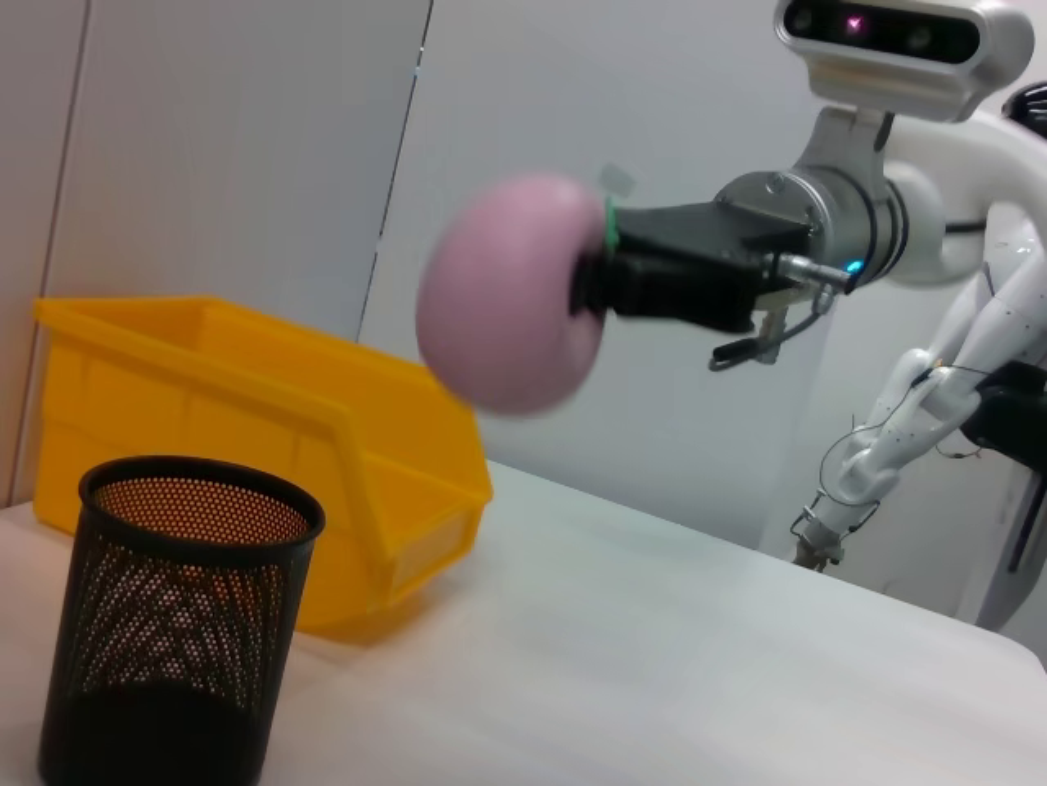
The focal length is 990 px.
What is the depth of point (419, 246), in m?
0.91
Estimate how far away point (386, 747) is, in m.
0.42
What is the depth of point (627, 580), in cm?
68.0
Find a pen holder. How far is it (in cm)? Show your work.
Location: (177, 623)
Edges: (61, 611), (289, 646)
Size in pixels = sqrt((289 - 61)^2 + (646 - 611)^2) = 231 px
Real size ≈ 7.7 cm
Depth = focal length * real size / size in pixels = 990 * 7.7 / 231 = 33.0 cm
